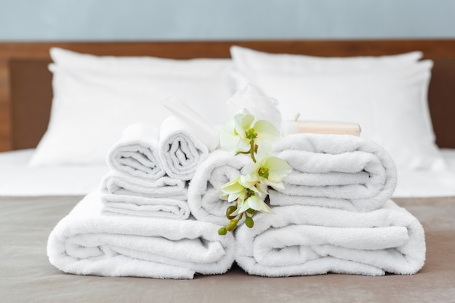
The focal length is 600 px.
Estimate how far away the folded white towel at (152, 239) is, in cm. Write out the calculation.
Opposite edges: (49, 234), (235, 245)
Actual span ≈ 32.4 cm
Span in pixels = √((235 - 49)² + (245 - 234)²) = 186 px
Distance = focal length × actual span / span in pixels = 600 × 32.4 / 186 = 104.5 cm
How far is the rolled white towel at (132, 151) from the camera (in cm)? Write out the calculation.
Opposite edges: (107, 162), (160, 162)
Actual span ≈ 9.5 cm
Span in pixels = 160 - 107 = 53 px
Distance = focal length × actual span / span in pixels = 600 × 9.5 / 53 = 107.5 cm
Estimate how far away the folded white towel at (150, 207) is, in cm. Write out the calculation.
Opposite edges: (102, 203), (190, 210)
Actual span ≈ 15.7 cm
Span in pixels = √((190 - 102)² + (210 - 203)²) = 88 px
Distance = focal length × actual span / span in pixels = 600 × 15.7 / 88 = 107.0 cm
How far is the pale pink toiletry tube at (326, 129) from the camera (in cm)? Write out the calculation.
Opposite edges: (283, 128), (360, 129)
Actual span ≈ 15.3 cm
Span in pixels = √((360 - 283)² + (129 - 128)²) = 77 px
Distance = focal length × actual span / span in pixels = 600 × 15.3 / 77 = 119.2 cm
